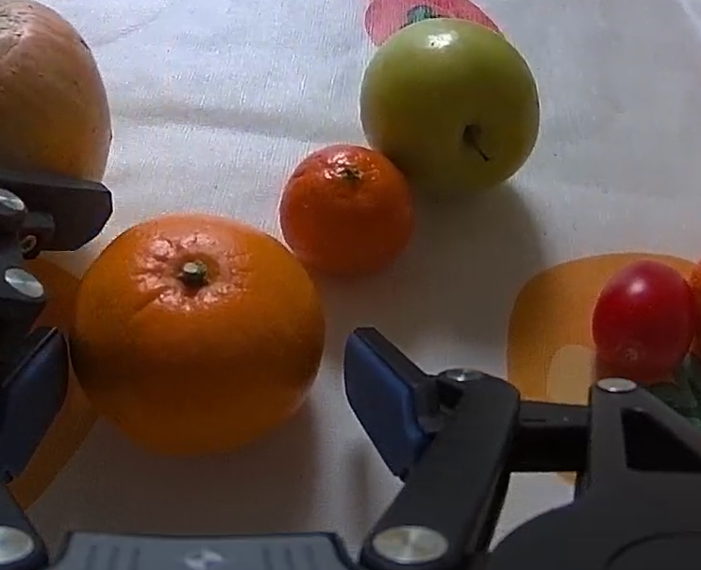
How far from the camera would you say the mandarin near column 344, row 210 is (metres)? 0.182m
Report the depth value at the white fruit-print cloth near column 248, row 20. Use metres. 0.268m
Of the cherry tomato near column 644, row 308 and the large orange near column 198, row 331, is the latter farther from the camera? no
Need depth of the spot at pixel column 492, row 267 from the camera. Use metres. 0.207m
What's the distance from my viewpoint to the green apple near column 448, row 105 (metres)? 0.189m
Checking: how far is the spot at pixel column 208, row 413 from my camera right now (metres)? 0.125m
How far away does the spot at pixel column 221, row 14 sit from the point where this was shot (metres)? 0.269m
